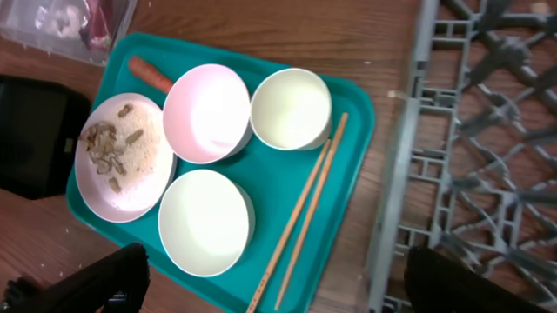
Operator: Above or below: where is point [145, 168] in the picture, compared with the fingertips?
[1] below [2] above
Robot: [2]
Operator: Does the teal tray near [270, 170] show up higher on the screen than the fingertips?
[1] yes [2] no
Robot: [1]
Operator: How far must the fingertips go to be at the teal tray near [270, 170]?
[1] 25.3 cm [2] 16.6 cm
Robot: [1]
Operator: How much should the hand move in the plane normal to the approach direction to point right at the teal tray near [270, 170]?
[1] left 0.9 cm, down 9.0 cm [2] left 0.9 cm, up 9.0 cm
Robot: [1]
